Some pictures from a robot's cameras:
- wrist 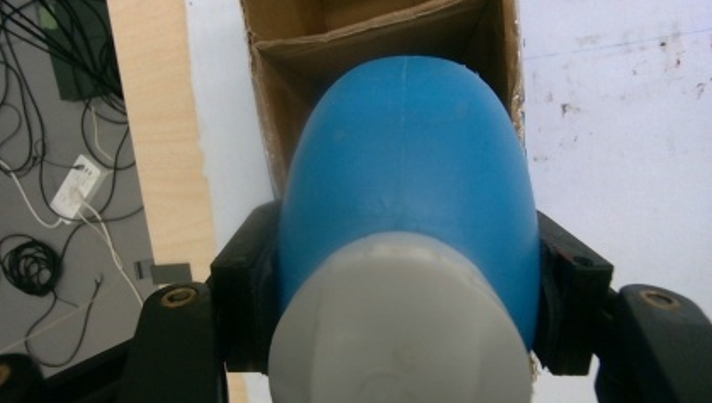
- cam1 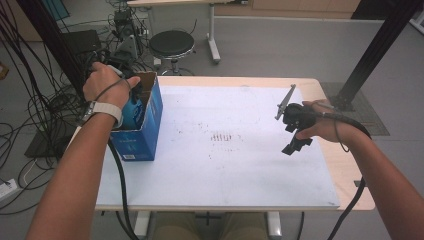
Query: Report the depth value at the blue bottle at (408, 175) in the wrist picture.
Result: 7.5 cm.
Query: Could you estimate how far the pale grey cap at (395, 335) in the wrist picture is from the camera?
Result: 5.7 cm.
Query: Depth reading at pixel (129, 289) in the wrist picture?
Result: 116.4 cm.
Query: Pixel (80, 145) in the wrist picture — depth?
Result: 111.4 cm.
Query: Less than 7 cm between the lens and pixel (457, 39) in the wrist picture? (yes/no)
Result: No.
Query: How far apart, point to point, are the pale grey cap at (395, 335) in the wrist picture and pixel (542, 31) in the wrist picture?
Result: 29.5 cm.
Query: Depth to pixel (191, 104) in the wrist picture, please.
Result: 34.9 cm.
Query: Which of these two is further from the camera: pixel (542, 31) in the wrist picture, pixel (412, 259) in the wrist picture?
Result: Pixel (542, 31) in the wrist picture.
